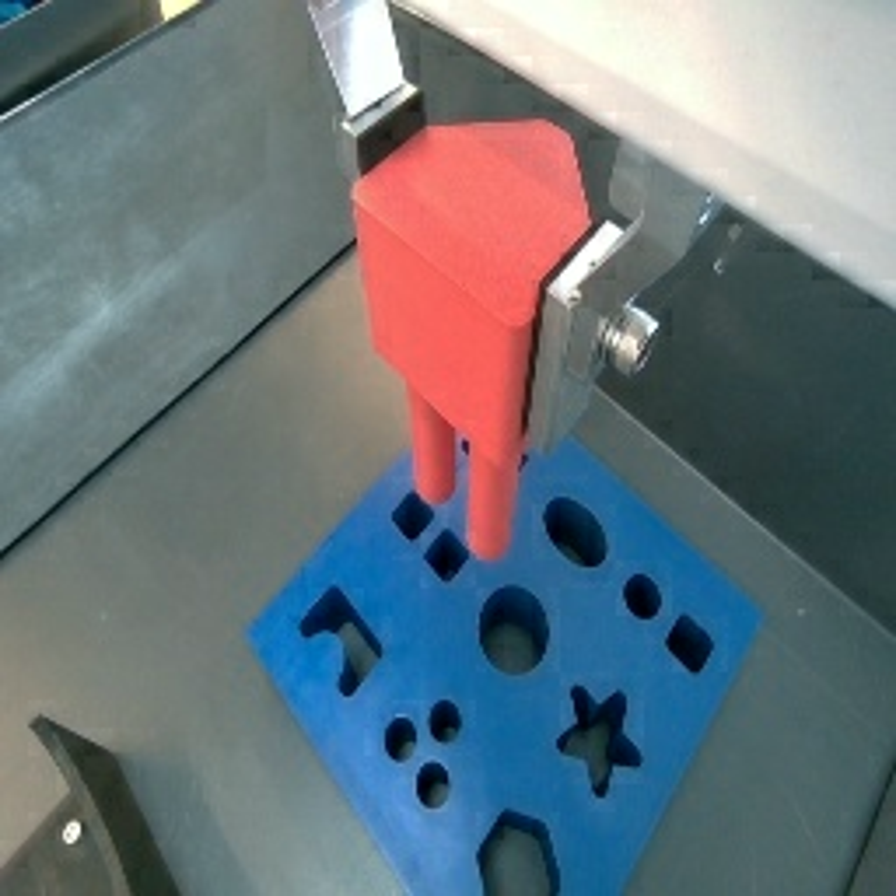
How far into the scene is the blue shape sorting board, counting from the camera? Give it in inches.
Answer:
About 12.4 inches from the camera.
